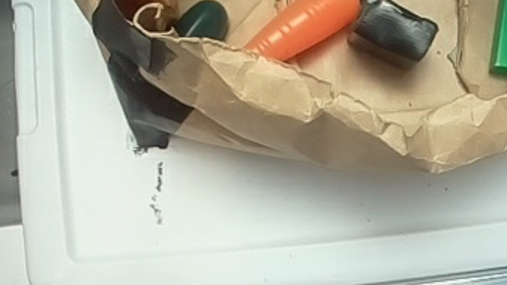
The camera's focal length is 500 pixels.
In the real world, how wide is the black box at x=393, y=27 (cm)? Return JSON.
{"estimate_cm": 2.6}
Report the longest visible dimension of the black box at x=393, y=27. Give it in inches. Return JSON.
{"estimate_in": 1.6}
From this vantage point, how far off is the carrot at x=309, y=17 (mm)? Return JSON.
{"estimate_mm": 276}
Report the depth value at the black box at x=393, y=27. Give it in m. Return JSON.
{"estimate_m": 0.254}
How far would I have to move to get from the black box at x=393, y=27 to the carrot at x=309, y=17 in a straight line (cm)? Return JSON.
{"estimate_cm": 5.0}
